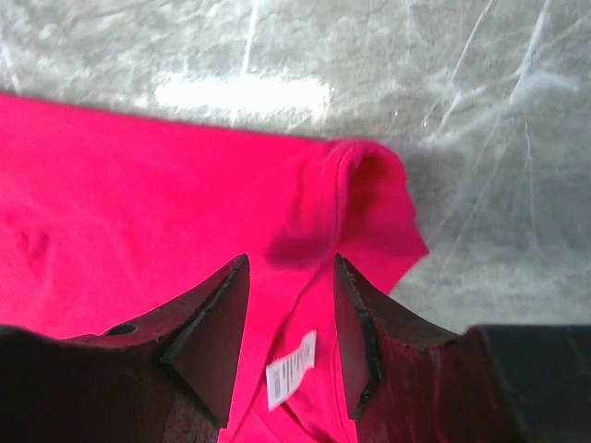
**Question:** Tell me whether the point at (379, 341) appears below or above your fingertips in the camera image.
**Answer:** below

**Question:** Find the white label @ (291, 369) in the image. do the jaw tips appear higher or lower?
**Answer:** higher

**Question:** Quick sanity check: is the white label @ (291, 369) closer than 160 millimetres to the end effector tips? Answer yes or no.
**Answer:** yes

